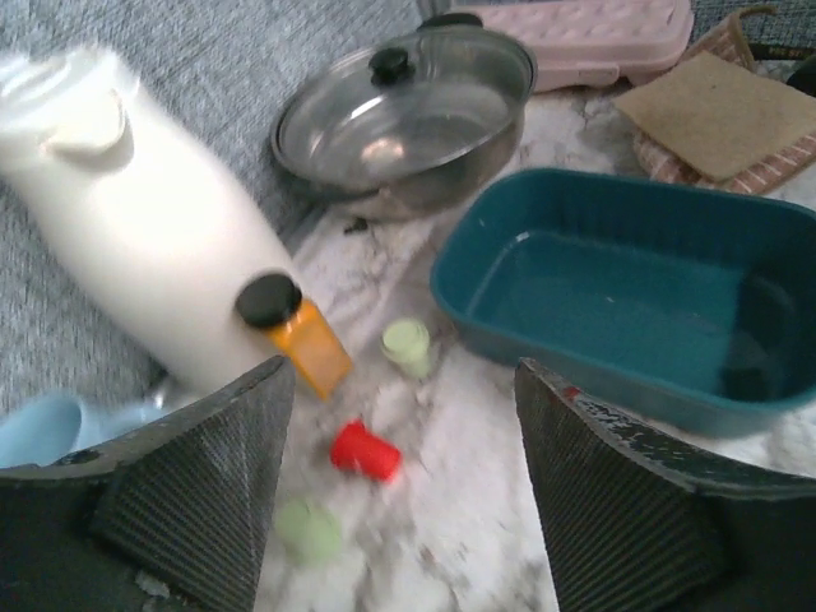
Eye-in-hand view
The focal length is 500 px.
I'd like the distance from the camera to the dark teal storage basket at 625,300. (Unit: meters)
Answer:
0.371
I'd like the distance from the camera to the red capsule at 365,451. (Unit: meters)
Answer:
0.329
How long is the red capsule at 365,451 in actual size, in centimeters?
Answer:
4.9
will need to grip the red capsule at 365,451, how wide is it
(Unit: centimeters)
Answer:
2.8
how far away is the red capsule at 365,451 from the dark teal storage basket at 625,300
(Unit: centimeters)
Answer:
21.9
